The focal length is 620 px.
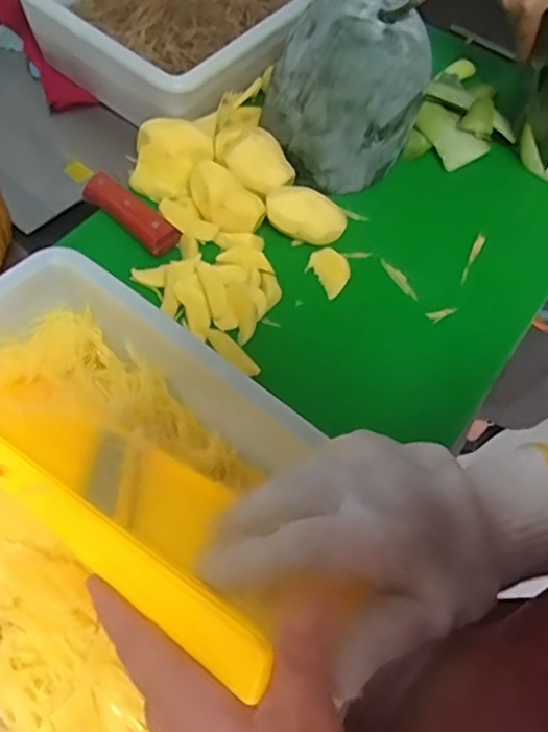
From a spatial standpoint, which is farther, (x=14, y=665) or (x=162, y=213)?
(x=162, y=213)

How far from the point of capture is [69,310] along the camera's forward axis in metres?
0.511

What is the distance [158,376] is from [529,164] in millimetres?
515

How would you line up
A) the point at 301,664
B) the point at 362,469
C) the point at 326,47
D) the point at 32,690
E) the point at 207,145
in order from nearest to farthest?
the point at 301,664, the point at 362,469, the point at 32,690, the point at 326,47, the point at 207,145

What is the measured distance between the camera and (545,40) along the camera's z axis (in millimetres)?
645

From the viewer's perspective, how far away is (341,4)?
22.95 inches

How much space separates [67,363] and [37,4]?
15.94 inches

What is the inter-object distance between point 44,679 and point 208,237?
40.2 centimetres

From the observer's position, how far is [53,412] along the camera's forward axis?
434 mm

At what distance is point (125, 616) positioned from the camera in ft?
0.885

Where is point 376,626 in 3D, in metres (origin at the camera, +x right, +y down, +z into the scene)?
(0.042, 0.108, 0.263)

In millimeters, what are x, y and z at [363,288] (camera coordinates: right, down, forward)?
(88, -76, 617)

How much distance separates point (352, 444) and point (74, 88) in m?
0.628

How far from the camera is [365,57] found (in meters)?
0.572

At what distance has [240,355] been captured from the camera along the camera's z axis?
553 mm

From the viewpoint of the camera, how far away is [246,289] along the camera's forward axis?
1.895ft

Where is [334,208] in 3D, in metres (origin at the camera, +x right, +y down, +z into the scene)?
(0.060, -0.157, 0.622)

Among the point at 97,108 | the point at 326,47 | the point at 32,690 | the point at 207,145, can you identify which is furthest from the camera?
the point at 97,108

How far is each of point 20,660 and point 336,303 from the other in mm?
398

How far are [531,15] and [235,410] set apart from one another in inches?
20.71

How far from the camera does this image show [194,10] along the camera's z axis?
2.491ft

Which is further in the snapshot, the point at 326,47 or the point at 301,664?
the point at 326,47

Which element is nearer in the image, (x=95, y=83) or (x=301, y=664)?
(x=301, y=664)
